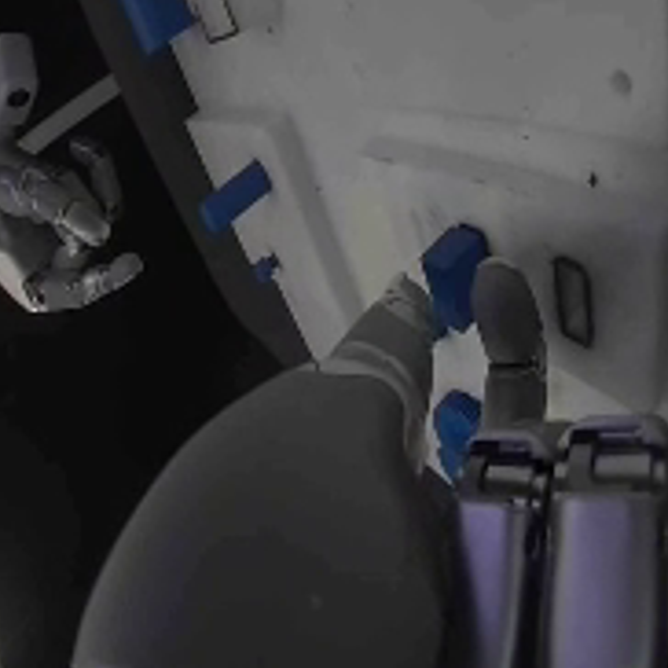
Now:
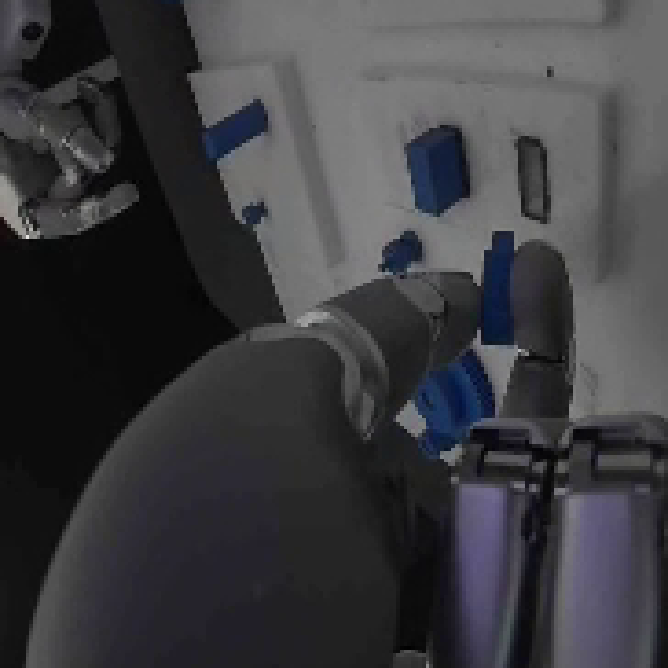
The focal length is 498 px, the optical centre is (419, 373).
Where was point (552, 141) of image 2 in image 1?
[598, 268]
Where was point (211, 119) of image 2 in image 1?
[214, 176]
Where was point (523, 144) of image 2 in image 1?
[561, 265]
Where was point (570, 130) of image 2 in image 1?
[622, 260]
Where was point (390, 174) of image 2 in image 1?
[408, 260]
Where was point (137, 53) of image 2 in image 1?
[137, 88]
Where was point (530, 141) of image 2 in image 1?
[570, 263]
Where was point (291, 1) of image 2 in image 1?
[281, 58]
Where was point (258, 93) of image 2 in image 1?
[257, 154]
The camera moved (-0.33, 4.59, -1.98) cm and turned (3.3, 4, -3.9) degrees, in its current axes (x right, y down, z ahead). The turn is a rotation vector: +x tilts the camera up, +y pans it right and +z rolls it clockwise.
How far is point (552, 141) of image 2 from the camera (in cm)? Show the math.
Same point in image 1: (598, 268)
Lens distortion: too large to triangulate
Estimated depth ≈ 14.3 cm
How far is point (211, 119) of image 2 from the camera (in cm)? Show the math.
Same point in image 1: (214, 176)
Lens distortion: too large to triangulate
Estimated depth ≈ 33.2 cm
